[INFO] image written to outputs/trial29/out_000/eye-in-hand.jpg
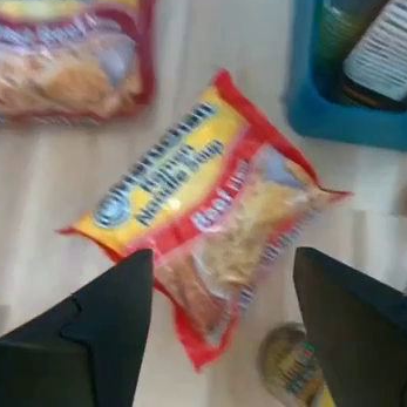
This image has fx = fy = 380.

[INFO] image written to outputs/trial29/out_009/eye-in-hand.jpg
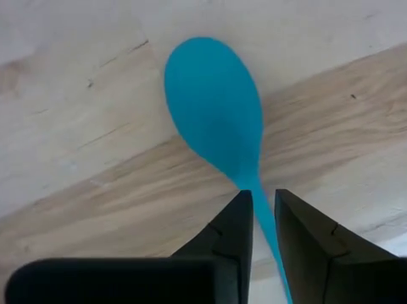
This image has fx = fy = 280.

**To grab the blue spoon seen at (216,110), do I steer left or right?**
left

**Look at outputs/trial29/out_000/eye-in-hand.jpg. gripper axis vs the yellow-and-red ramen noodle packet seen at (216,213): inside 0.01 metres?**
Nope

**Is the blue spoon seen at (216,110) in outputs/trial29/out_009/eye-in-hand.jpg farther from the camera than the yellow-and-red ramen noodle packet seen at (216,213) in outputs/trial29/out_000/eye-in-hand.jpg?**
Nope

